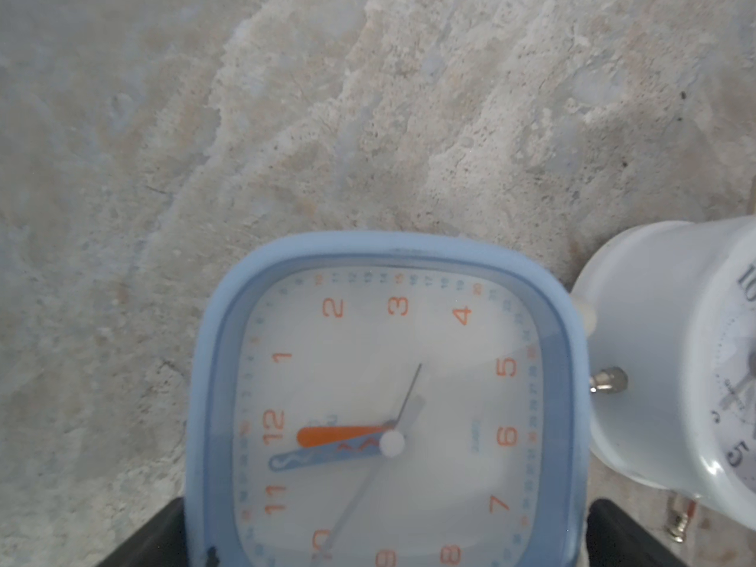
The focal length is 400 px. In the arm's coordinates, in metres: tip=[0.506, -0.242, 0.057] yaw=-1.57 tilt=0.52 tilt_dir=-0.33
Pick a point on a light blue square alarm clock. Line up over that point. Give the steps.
Light blue square alarm clock: at (390, 419)
Going straight down, the gripper lands at: (400, 509)
Error right in the image: about -0.002 m
Error up in the image: about 0.021 m
Image right, in the arm's axes = (cos(yaw), sin(yaw)) = (cos(-1.57), sin(-1.57)) = (0.001, -1.000)
Image up, in the arm's axes = (-sin(yaw), cos(yaw)) = (1.000, 0.001)
Move = error right * image right + error up * image up = -0.002 * (0.001, -1.000) + 0.021 * (1.000, 0.001) = (0.021, 0.002) m
New position = tip + move = (0.506, -0.242) + (0.021, 0.002) = (0.527, -0.240) m
Length of the move = sqrt(0.021^2 + 0.002^2) = 0.021 m
Lined up before the move (within 0.02 m)? 0.021 >= 0.02, so no
